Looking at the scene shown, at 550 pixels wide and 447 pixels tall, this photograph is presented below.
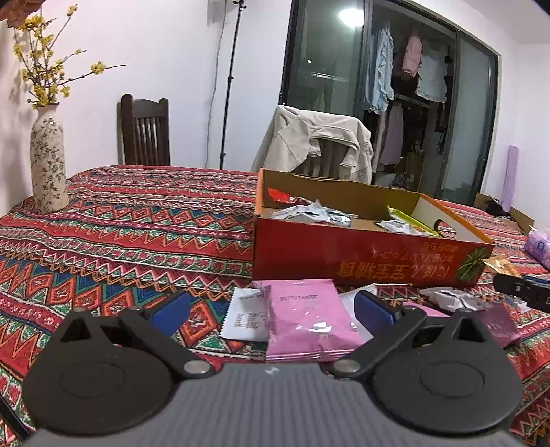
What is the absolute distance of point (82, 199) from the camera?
38.7 centimetres

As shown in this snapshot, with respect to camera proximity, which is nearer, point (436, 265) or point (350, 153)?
point (436, 265)

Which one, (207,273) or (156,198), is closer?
(207,273)

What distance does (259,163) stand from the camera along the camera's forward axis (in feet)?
4.026

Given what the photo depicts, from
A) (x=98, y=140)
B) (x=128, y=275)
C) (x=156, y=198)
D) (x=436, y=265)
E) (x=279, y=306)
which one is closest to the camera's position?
(x=279, y=306)

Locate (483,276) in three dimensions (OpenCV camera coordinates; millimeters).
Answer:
(340, 76, 308)

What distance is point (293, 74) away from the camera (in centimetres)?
173.4

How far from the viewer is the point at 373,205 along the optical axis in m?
0.461

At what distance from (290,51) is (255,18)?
0.382m

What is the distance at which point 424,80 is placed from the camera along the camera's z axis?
2.270 m

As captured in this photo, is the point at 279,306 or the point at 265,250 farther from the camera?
the point at 265,250

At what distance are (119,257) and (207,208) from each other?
19.1 cm

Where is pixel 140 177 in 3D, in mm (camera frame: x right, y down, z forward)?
(-319, -124, 555)

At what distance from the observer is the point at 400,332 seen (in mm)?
75

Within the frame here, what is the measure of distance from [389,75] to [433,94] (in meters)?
0.737

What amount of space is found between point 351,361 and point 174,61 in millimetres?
1370

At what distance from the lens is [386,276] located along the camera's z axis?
26.1cm

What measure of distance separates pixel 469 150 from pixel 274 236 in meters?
2.847

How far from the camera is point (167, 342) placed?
0.231 feet

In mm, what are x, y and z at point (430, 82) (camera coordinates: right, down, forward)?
(1882, -1753, 2271)

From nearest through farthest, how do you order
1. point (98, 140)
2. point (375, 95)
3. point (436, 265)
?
point (436, 265) → point (98, 140) → point (375, 95)

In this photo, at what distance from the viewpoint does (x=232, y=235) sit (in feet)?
1.136

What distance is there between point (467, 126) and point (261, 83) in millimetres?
2074
